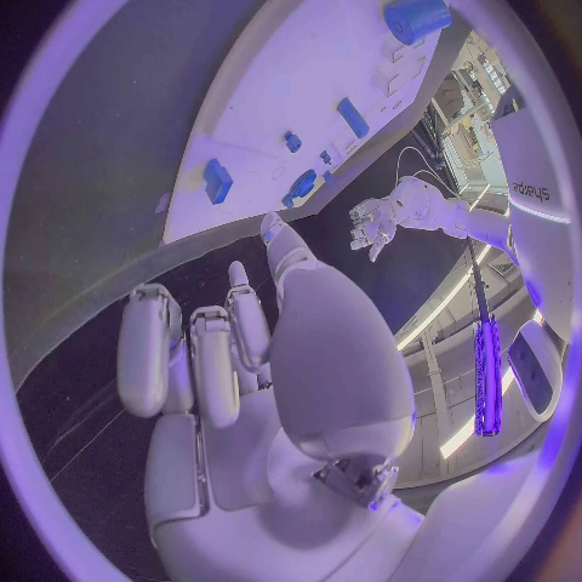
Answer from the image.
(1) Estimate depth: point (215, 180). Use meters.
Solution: 0.109
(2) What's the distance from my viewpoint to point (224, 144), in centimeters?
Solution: 10.4
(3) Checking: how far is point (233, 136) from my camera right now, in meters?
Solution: 0.091
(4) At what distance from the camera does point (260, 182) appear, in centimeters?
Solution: 19.6
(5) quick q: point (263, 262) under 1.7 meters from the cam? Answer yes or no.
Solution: Yes.
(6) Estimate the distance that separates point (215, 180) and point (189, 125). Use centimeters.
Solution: 3.9
